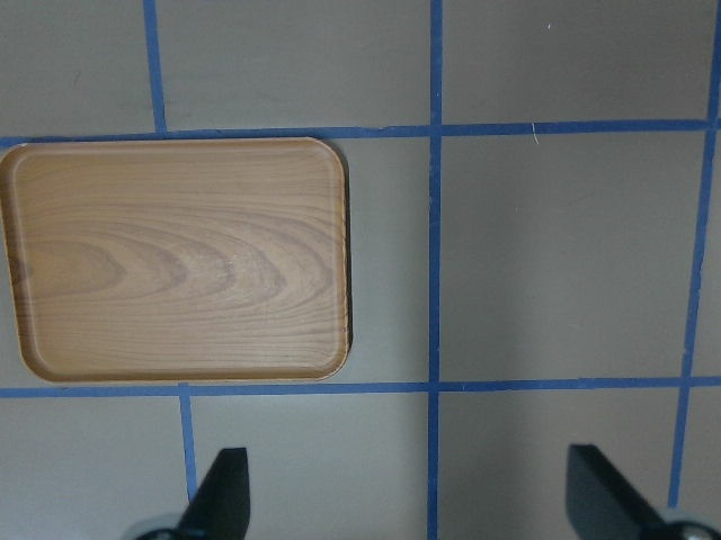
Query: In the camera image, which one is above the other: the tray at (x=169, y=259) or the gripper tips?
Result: The tray at (x=169, y=259).
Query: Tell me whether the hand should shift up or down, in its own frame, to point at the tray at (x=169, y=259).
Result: Up.
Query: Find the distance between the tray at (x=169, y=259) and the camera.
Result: 19.0 inches.
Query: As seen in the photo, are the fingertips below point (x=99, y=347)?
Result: Yes.
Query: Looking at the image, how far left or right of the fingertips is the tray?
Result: Left by 7.6 inches.
